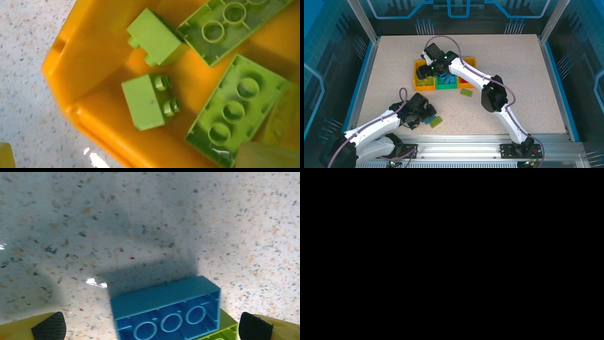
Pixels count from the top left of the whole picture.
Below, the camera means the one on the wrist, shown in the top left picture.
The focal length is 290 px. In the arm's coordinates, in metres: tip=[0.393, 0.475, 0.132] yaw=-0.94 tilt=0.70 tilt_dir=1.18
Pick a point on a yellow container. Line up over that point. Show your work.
Yellow container: at (104, 31)
Where the gripper would land: (191, 118)
Offset right in the image ≈ -0.038 m
Offset up in the image ≈ 0.054 m
Image right, in the arm's axes = (cos(yaw), sin(yaw)) = (cos(-0.94), sin(-0.94)) = (0.590, -0.808)
Image up, in the arm's axes = (-sin(yaw), cos(yaw)) = (0.808, 0.590)
Move = offset right × image right + offset up × image up = -0.038 × (0.590, -0.808) + 0.054 × (0.808, 0.590) = (0.021, 0.063) m
New position = tip + move = (0.393, 0.475) + (0.021, 0.063) = (0.414, 0.538) m
Distance to move = √(0.021² + 0.063²) = 0.066 m
Lined up already (within 0.02 m)? 0.066 ≥ 0.02, so no
